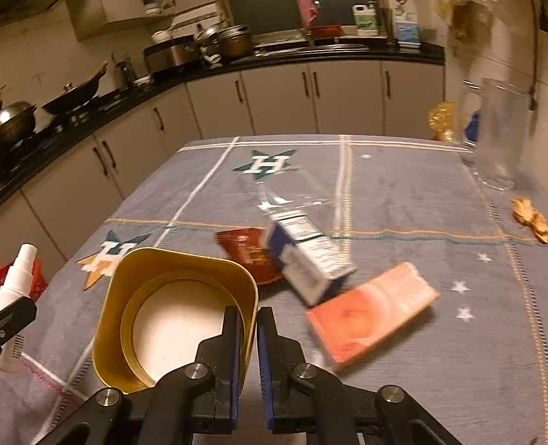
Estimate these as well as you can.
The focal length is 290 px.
From this vantage point, how far off is the blue-and-white carton at [309, 259]? [centimeters] Format: JSON

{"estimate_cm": 21.3}

From this vantage point, how far off is pixel [86, 234]? [centimeters] Format: JSON

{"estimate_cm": 93.5}

From this vantage point, how far off is the orange box at [372, 312]? [centimeters] Format: JSON

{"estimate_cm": 19.2}

From this vantage point, how far off is the gold tin at [174, 314]? [centimeters] Format: JSON

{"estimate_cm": 12.7}

From this vantage point, how far off is the red packet at [245, 252]? [centimeters] Format: JSON

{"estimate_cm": 25.2}

From this vantage point, how far off is pixel [207, 118]? [centimeters] Format: JSON

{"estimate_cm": 160.5}

